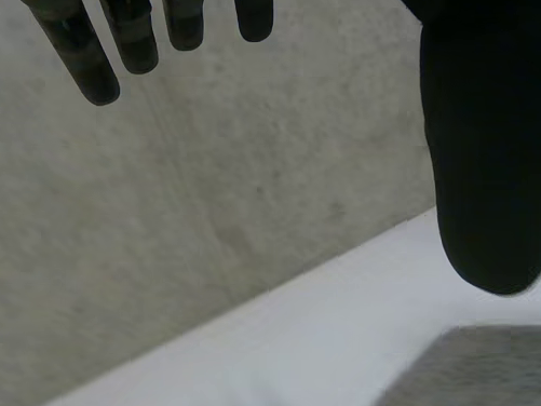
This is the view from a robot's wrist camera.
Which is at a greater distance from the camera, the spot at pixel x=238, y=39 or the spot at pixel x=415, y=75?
The spot at pixel x=415, y=75.

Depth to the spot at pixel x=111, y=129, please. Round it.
Approx. 60 cm.

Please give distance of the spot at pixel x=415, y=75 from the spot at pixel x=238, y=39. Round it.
Approx. 33 cm.

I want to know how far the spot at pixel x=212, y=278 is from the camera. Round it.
Approx. 65 cm.

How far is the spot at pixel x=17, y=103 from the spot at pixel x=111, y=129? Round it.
Approx. 12 cm.

